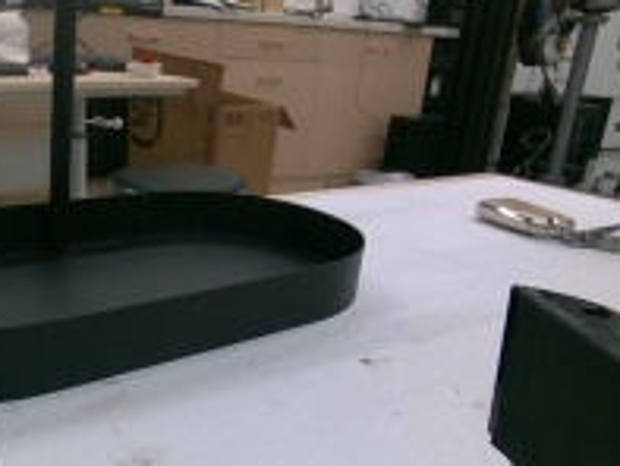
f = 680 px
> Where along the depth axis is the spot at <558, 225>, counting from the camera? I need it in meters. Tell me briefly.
From the viewpoint of this photo, the spot at <558, 225> is 0.56 metres away.
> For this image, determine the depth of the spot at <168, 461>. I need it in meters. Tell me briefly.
The depth of the spot at <168, 461> is 0.21 metres.
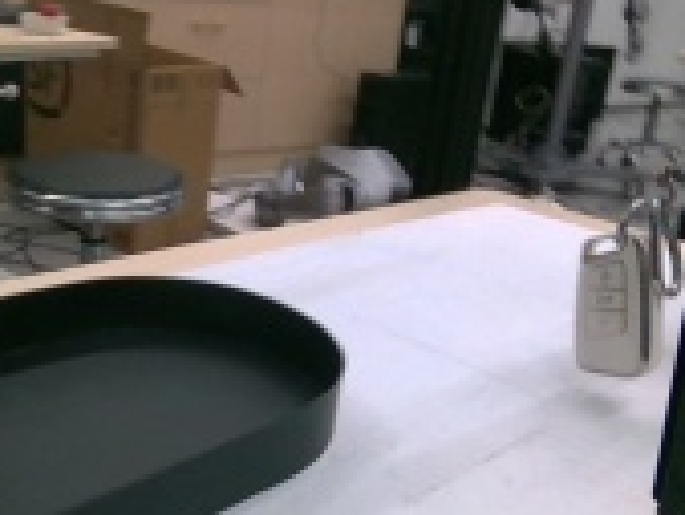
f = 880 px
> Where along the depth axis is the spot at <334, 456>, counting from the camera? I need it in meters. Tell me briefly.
From the viewpoint of this photo, the spot at <334, 456> is 0.36 metres away.
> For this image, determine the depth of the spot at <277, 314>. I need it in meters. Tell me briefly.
The depth of the spot at <277, 314> is 0.43 metres.
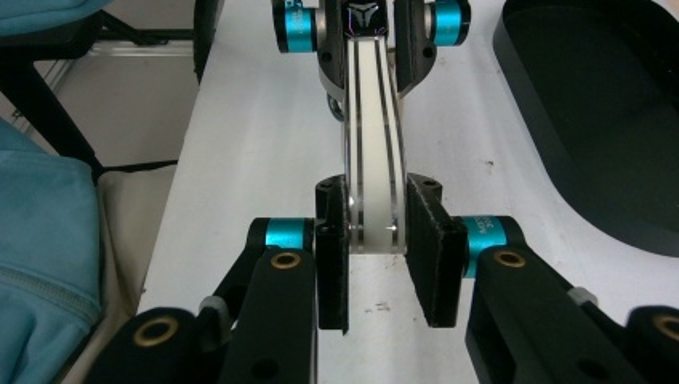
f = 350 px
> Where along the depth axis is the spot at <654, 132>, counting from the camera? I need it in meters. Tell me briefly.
From the viewpoint of this photo, the spot at <654, 132> is 0.29 metres away.
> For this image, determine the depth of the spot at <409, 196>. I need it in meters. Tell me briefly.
The depth of the spot at <409, 196> is 0.09 metres.
